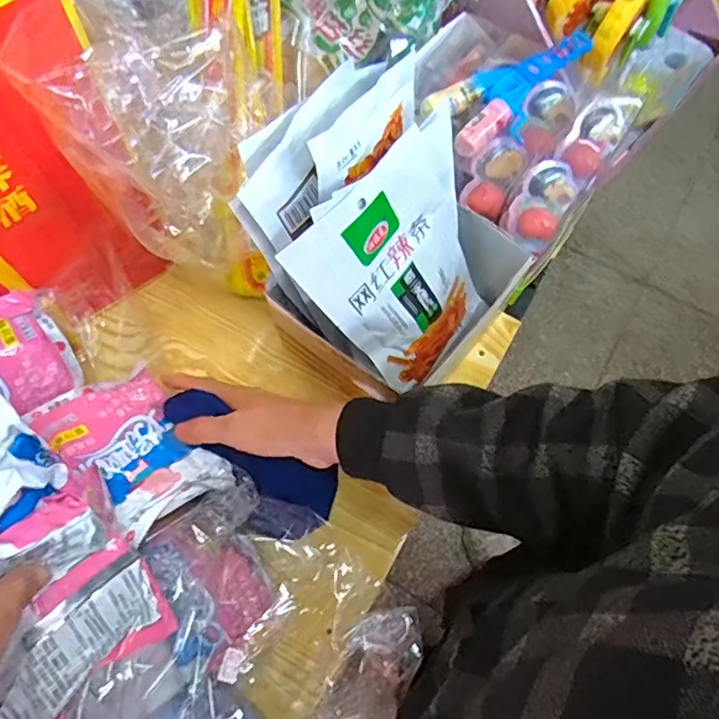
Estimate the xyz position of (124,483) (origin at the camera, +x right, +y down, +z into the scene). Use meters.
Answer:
(-0.186, 0.098, 0.466)

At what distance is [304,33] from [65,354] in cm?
37.5

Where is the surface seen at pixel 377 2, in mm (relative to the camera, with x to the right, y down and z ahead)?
(16, -325, 544)

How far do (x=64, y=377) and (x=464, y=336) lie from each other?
1.252ft

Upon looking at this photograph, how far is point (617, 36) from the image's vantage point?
567mm

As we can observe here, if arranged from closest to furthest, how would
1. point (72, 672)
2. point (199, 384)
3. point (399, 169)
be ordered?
1. point (72, 672)
2. point (399, 169)
3. point (199, 384)

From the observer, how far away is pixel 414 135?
0.435 m

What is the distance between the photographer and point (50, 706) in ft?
1.125

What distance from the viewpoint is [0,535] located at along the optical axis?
332 mm

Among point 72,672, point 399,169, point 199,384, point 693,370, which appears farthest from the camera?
point 693,370

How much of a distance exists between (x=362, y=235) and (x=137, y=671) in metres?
0.352

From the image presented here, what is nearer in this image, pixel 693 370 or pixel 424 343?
pixel 424 343

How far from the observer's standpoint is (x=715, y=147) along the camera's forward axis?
1.838m

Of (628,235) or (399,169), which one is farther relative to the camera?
(628,235)

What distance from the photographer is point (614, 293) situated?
1625mm

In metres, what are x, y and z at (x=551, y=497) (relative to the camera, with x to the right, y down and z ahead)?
(0.121, 0.087, 0.372)

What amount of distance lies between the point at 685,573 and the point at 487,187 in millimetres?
378

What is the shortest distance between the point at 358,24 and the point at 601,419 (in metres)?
0.428

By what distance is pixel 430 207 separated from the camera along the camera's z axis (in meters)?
0.483

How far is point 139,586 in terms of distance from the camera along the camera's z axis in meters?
0.405

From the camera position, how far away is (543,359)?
5.100 ft

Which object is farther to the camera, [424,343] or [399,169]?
[424,343]

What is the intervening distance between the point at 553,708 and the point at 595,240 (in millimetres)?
1645
